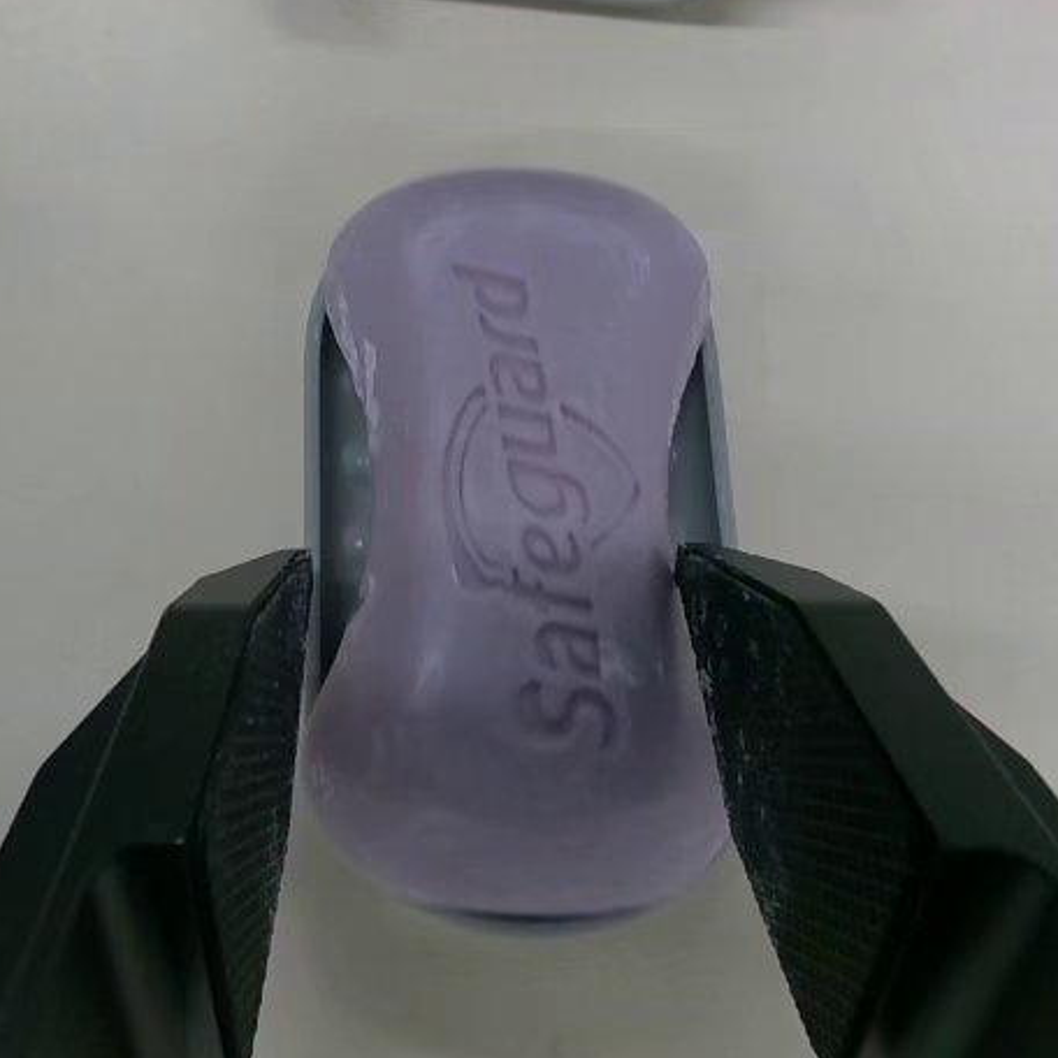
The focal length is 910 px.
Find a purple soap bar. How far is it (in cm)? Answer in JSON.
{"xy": [509, 750], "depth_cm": 8.9}
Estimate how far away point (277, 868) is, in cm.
8.4
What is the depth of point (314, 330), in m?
0.125
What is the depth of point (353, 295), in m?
0.107
